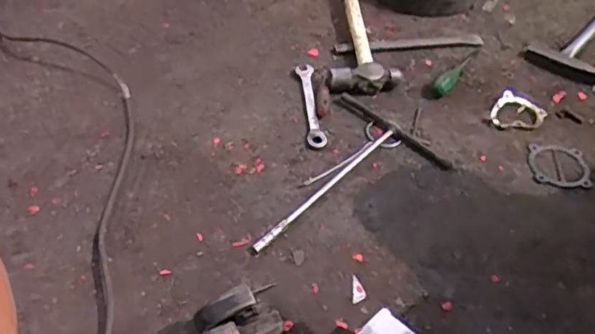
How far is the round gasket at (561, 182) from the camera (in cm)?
87.4
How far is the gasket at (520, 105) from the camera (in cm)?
95.7
